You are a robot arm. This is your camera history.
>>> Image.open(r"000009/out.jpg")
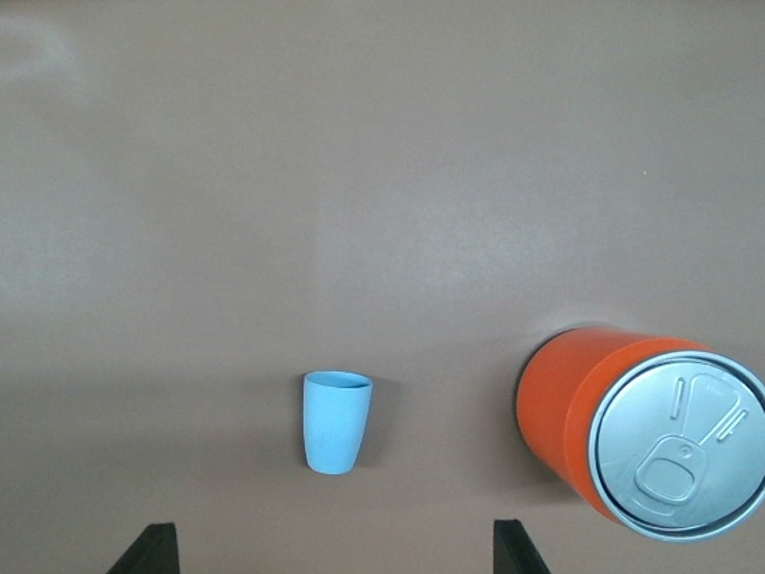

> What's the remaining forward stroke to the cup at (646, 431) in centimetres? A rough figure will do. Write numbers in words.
twenty-eight centimetres
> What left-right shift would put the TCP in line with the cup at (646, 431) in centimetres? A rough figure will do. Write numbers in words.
right by twenty-four centimetres
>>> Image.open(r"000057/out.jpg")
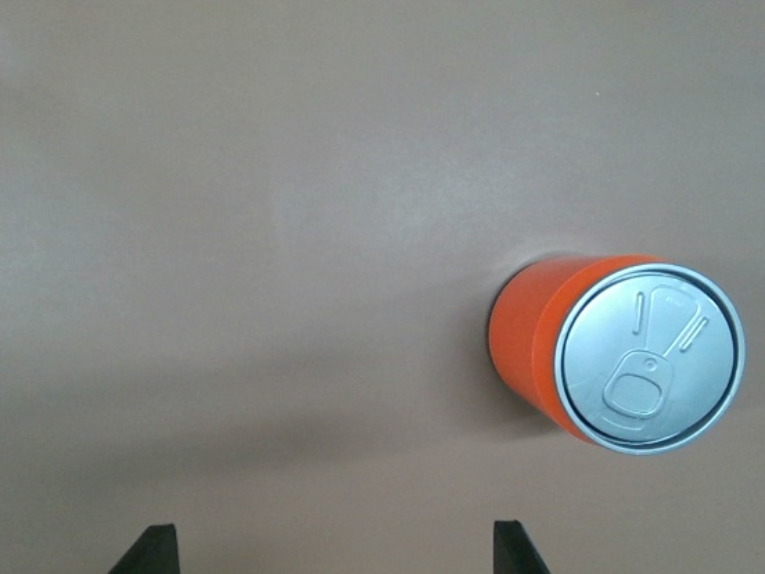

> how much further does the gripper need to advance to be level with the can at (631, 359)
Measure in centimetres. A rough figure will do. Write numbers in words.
twenty-nine centimetres
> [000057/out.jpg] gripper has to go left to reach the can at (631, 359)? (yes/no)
no
